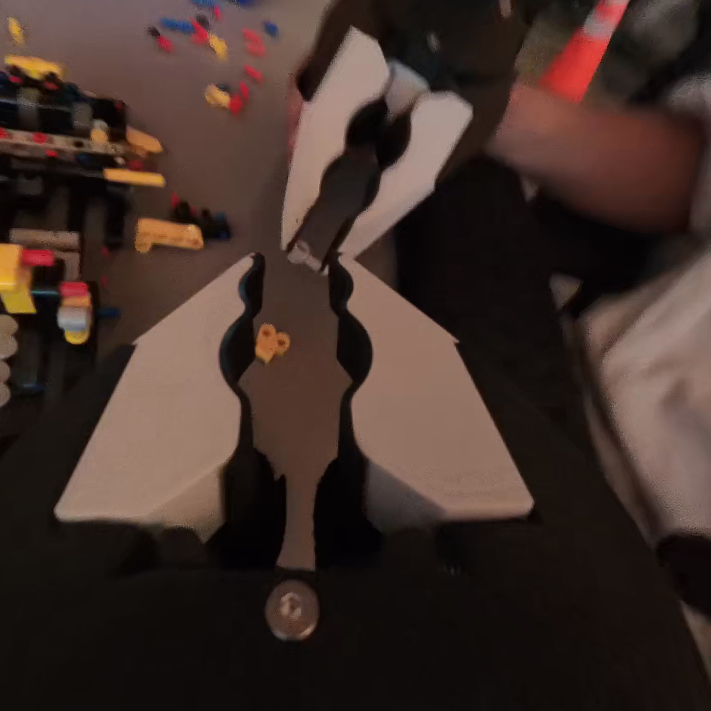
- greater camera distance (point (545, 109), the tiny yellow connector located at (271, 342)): point (545, 109)
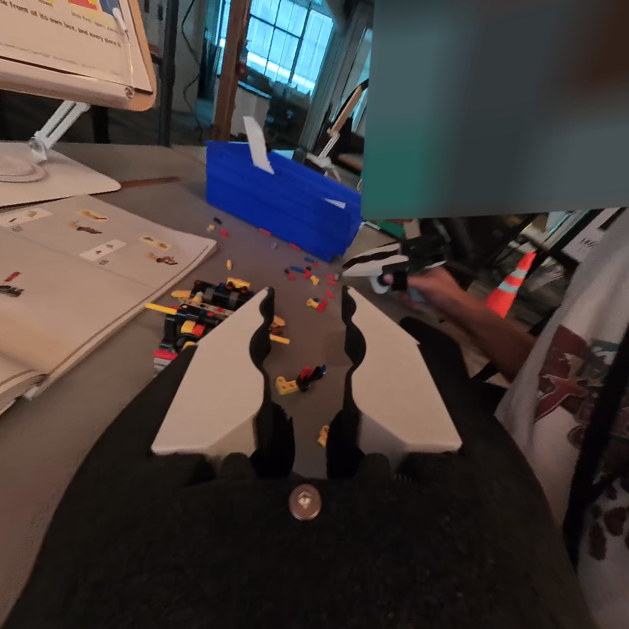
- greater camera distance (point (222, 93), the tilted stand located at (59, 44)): point (222, 93)
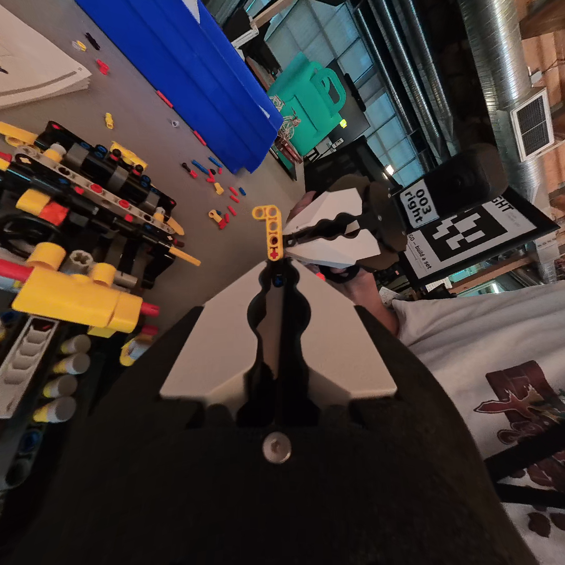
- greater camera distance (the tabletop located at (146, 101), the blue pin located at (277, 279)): the tabletop
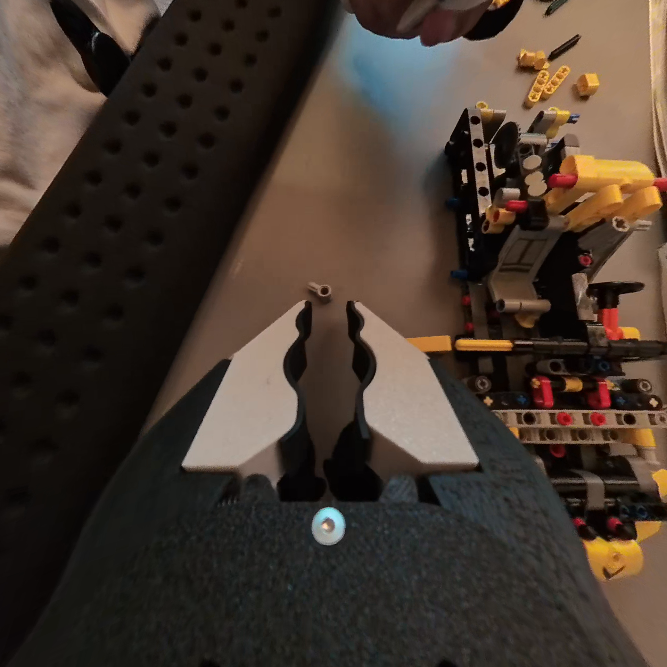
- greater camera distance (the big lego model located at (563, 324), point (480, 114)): point (480, 114)
